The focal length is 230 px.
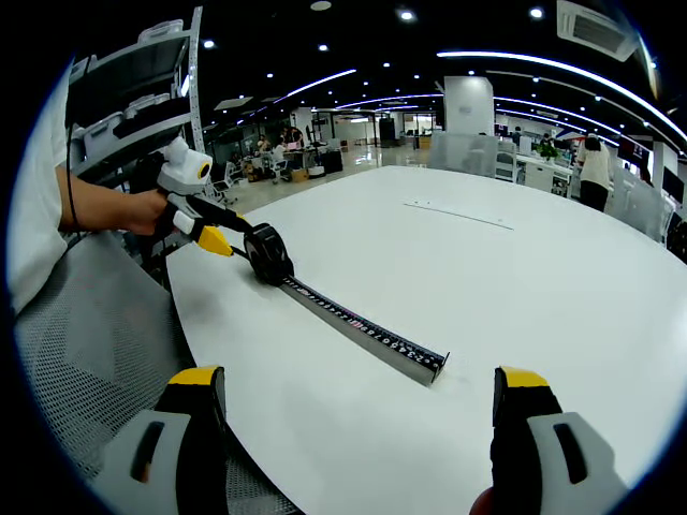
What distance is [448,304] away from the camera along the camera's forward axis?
10.48 inches

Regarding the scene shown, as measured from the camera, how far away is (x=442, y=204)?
1.885 feet

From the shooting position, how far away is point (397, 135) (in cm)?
539.8

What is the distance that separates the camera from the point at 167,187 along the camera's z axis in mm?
228

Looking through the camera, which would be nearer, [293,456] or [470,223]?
[293,456]

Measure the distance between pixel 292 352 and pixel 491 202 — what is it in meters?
0.67

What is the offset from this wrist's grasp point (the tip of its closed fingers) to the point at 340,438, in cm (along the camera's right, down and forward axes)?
(-1.4, 8.0, 2.1)

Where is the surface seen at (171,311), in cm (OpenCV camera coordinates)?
(-32.2, 8.4, 30.4)

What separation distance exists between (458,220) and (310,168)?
14.597 feet

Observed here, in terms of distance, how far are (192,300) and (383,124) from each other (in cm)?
618.3

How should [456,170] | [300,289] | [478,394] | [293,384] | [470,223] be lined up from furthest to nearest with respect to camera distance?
[456,170], [470,223], [300,289], [293,384], [478,394]

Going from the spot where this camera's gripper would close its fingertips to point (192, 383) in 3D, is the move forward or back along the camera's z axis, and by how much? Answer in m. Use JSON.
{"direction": "back", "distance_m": 0.055}

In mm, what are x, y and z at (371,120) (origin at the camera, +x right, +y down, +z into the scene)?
(524, -3895, 5300)

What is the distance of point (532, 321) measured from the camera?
21.5 centimetres

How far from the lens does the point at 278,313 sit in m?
0.28

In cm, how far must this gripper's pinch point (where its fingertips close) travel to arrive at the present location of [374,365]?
9.1

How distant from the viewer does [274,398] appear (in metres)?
0.18

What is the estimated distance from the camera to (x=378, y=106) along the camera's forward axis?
205.85 inches

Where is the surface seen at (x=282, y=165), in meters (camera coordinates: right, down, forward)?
(-1.536, -2.170, 4.534)

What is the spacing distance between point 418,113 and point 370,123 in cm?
139.8

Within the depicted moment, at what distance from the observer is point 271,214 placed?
2.112 ft

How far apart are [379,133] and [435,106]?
187.7cm

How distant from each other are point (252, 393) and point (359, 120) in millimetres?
6573

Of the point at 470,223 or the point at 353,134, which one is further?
the point at 353,134

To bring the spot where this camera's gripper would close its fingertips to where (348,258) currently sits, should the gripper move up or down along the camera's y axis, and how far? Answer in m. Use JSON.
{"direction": "up", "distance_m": 0.072}

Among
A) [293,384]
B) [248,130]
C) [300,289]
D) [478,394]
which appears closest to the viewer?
[478,394]
